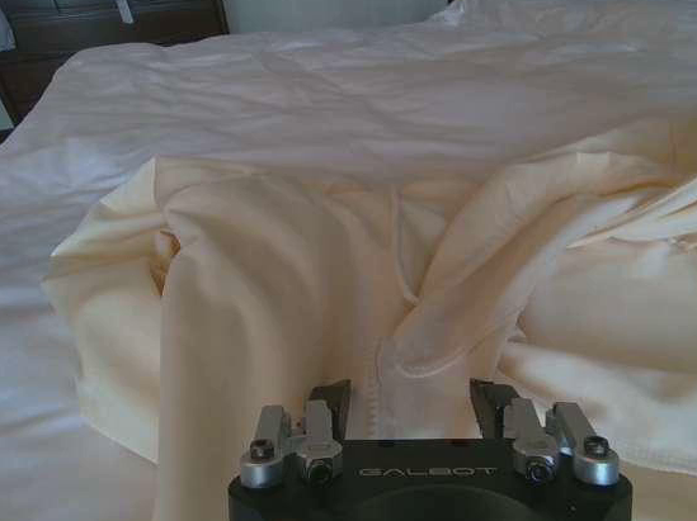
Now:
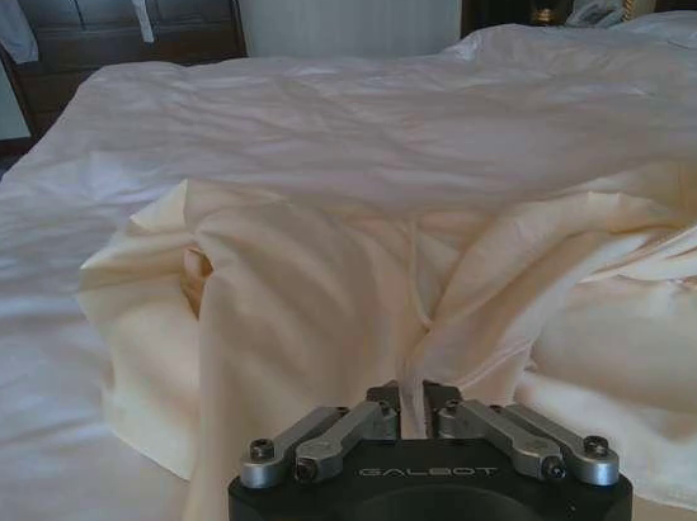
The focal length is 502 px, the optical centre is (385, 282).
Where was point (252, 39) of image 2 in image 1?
[233, 16]
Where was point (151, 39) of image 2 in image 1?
[130, 21]
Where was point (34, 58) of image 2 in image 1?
[11, 46]
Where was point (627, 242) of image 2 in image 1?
[619, 203]
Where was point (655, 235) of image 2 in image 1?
[647, 194]
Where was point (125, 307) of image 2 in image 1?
[91, 293]
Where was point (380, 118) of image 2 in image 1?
[364, 89]
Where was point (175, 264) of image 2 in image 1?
[146, 247]
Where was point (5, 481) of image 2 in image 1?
out of view
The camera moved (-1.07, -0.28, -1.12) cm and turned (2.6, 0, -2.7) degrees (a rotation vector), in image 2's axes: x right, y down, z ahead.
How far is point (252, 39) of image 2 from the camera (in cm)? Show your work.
Same point in image 1: (233, 16)
Lens distortion: small
Without the rotation = (233, 16) rotated by (-2.6, 0, 2.7) degrees = (248, 38)
Disparity in x = 248 - 252 = -4 px, too small to triangulate
Estimated depth ≈ 316.4 cm
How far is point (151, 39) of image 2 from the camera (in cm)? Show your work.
Same point in image 1: (130, 21)
Lens distortion: small
Without the rotation = (130, 21) rotated by (-2.6, 0, 2.7) degrees = (148, 38)
Disparity in x = 148 - 151 = -3 px, too small to triangulate
Estimated depth ≈ 254.3 cm
